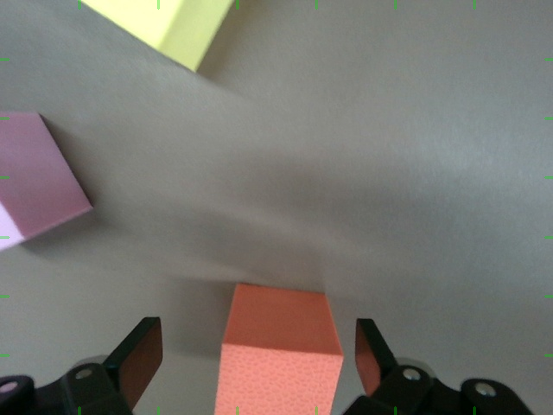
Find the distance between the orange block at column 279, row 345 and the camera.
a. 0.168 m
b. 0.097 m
a.
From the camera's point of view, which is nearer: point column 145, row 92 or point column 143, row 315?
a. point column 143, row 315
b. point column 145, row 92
b.
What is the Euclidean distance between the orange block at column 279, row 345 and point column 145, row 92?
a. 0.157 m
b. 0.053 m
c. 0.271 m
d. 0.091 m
a.
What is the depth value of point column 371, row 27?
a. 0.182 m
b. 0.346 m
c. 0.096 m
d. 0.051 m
a.
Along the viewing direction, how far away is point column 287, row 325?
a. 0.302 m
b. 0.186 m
b.
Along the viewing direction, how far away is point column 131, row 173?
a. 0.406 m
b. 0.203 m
b.
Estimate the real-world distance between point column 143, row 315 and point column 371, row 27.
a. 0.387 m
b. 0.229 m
b.
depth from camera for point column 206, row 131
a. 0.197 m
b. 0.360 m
a.
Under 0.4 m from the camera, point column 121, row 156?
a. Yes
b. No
a.
